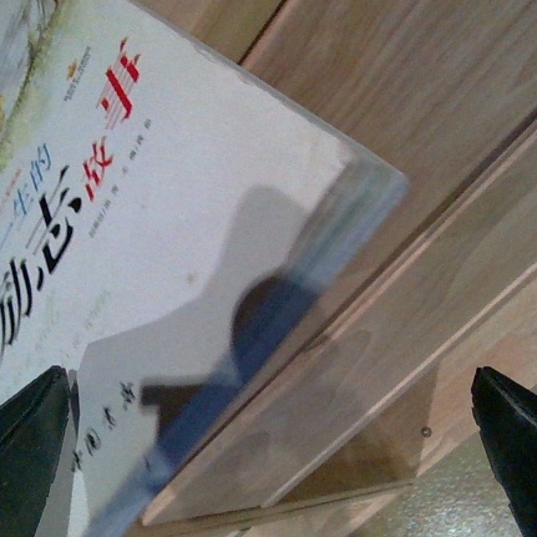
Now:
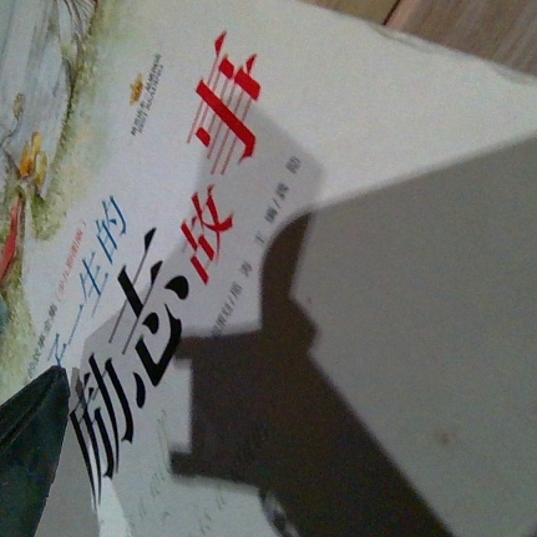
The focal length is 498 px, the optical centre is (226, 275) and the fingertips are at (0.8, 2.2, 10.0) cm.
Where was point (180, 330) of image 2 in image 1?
[71, 234]
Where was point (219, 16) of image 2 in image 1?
[125, 26]
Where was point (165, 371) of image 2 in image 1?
[57, 263]
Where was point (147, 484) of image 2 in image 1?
[34, 343]
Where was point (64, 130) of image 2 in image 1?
[20, 94]
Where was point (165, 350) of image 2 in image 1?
[60, 248]
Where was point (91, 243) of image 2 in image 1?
[25, 178]
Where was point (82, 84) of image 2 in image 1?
[38, 61]
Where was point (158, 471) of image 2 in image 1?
[42, 333]
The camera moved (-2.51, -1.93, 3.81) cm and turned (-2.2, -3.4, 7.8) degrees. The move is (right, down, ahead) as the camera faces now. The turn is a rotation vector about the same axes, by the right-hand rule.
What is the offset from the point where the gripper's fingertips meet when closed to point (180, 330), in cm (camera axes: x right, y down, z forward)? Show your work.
In image 1: (71, 234)
Lens distortion: small
With the camera's turn undone = (71, 234) rotated by (2.2, 3.4, -7.8) degrees = (97, 235)
Disparity in y = 235 - 330 = -95 px
Pixels from centre = 235 - 275 = -40 px
Depth = (focal length × move down - pixels from centre × move ahead) / disparity = (498 × (-1.93) - (-40) × 3.81) / (-95) = (-961.14 - (-152.4)) / (-95) = -808.74 / (-95) = 8.5 cm
Right of the camera = (x - centre x) × depth / focal length = (180 - 226) × 8.5 / 498 = -0.8 cm
Down from the camera = (y - centre y) × depth / focal length = (330 - 275) × 8.5 / 498 = 0.9 cm
From the fingertips = (right, down, depth) - fingertips = (-0.8, 0.9, 8.5) - (0.8, 2.2, 10.0) = (-1.6, -1.3, -1.5) cm
Between the fingers? no
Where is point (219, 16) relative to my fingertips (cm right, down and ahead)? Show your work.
In image 1: (125, 26)
Lens distortion: small
With the camera's turn undone = (125, 26) rotated by (2.2, 3.4, -7.8) degrees = (119, 19)
Disparity in x = 119 - 219 = -100 px
Pixels from centre = 119 - 226 = -107 px
Depth = (focal length × move right - pixels from centre × move ahead) / disparity = (498 × (-2.51) - (-107) × 3.81) / (-100) = (-1249.98 - (-407.67)) / (-100) = -842.31 / (-100) = 8.4 cm
Right of the camera = (x - centre x) × depth / focal length = (219 - 226) × 8.4 / 498 = -0.1 cm
Down from the camera = (y - centre y) × depth / focal length = (16 - 275) × 8.4 / 498 = -4.4 cm
From the fingertips = (right, down, depth) - fingertips = (-0.1, -4.4, 8.4) - (0.8, 2.2, 10.0) = (-0.9, -6.6, -1.6) cm
Between the fingers? no
